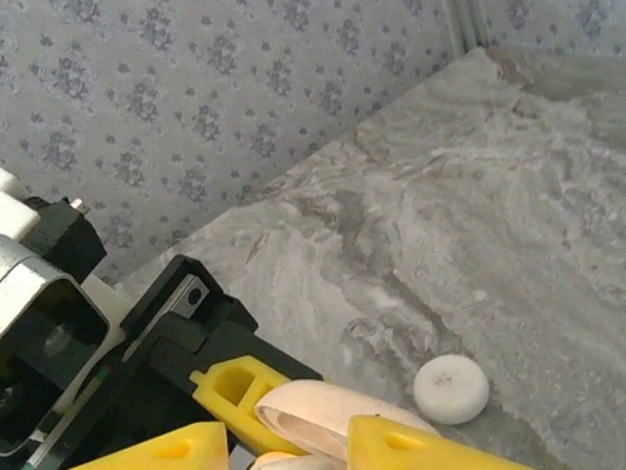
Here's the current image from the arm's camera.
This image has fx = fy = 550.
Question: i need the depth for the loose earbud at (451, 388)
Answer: Around 36.2 centimetres.

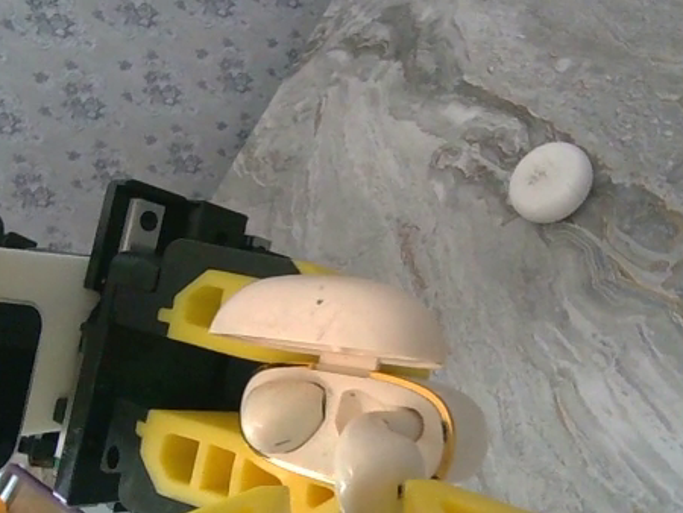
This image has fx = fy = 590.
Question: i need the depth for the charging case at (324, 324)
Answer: Around 12.4 centimetres.

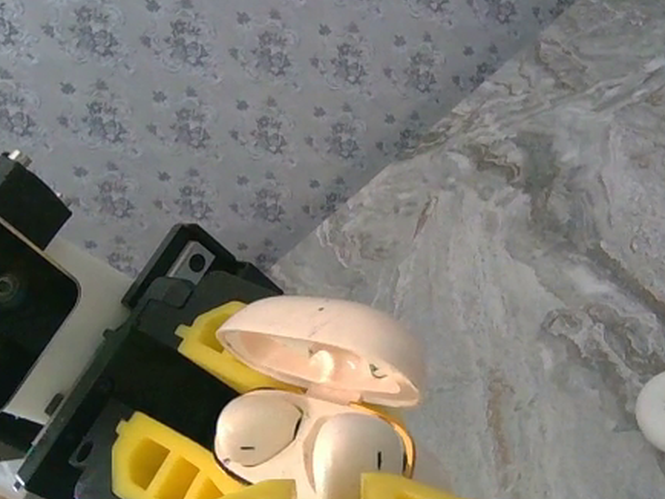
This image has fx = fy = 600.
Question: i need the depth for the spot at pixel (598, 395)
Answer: Around 36.6 centimetres.

